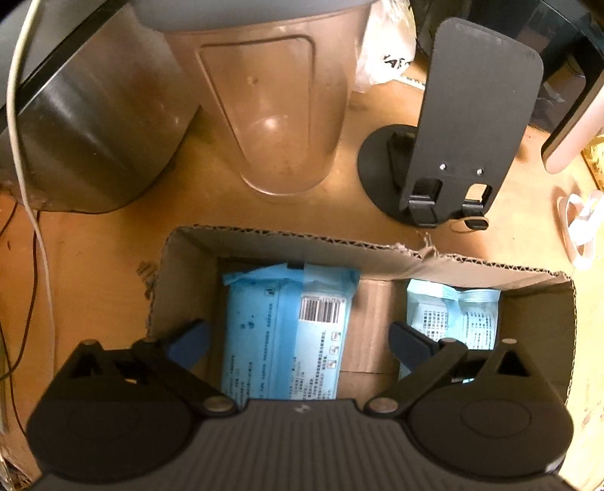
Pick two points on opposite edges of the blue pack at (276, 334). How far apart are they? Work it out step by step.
Physical size ≈ 6.8 cm
Edge pixels: (225, 334), (345, 336)
Size in the image = √((345 − 225)² + (336 − 334)²) = 120 px
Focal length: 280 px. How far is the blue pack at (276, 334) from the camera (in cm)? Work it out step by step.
Distance = focal length × physical size ÷ size in the image = 280 × 6.8 ÷ 120 = 15.9 cm
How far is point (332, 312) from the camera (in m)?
0.152
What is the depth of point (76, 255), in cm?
19.4
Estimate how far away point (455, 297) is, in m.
0.163
